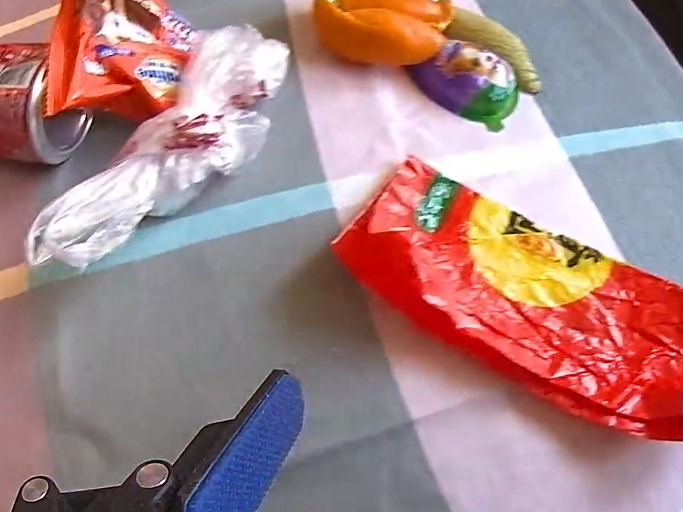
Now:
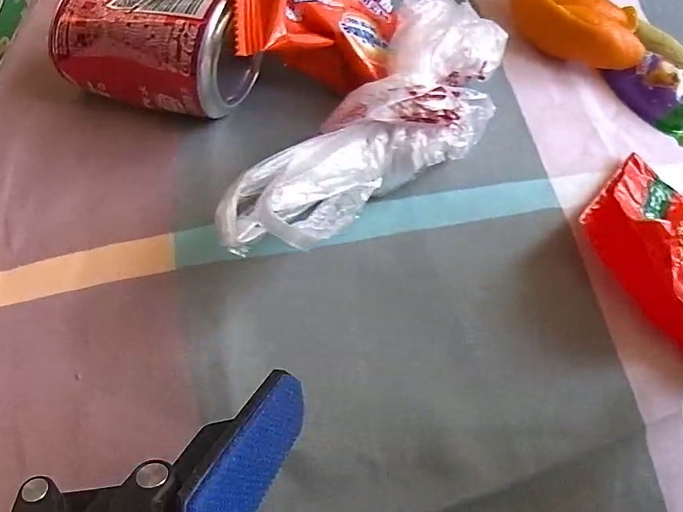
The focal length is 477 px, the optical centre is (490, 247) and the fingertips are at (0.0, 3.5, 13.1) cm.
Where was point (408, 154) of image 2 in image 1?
[174, 178]
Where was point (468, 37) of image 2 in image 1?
[243, 61]
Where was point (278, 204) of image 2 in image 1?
[58, 233]
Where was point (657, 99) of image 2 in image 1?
[458, 87]
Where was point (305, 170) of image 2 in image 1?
[81, 202]
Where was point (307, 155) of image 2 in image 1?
[86, 190]
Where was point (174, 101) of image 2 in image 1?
[24, 153]
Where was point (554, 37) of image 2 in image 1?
[348, 44]
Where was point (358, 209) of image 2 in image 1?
[128, 230]
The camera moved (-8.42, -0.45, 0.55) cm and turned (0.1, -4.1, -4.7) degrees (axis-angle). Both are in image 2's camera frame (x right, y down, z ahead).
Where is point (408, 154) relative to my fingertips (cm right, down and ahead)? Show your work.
In image 1: (174, 178)
Lens distortion: too large to triangulate
Depth ~ 16.4 cm
Right of the camera = (x - centre x) * depth / focal length = (408 - 490) * 16.4 / 477 = -2.8 cm
Down from the camera = (y - centre y) * depth / focal length = (154 - 247) * 16.4 / 477 = -3.2 cm
Offset = (right, down, depth) - fingertips = (-2.8, -3.2, 16.4) - (0.0, 3.5, 13.1) = (-2.8, -6.7, 3.3) cm
Would the fingertips close on that exact spot? no
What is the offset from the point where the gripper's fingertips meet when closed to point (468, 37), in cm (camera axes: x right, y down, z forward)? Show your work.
In image 1: (243, 61)
Lens distortion: too large to triangulate
Depth ~ 19.1 cm
Right of the camera ~ -1.0 cm
Down from the camera ~ -9.0 cm
Offset = (right, down, depth) - fingertips = (-1.0, -9.0, 19.1) - (0.0, 3.5, 13.1) = (-1.0, -12.5, 6.0) cm
Would the fingertips close on that exact spot? no
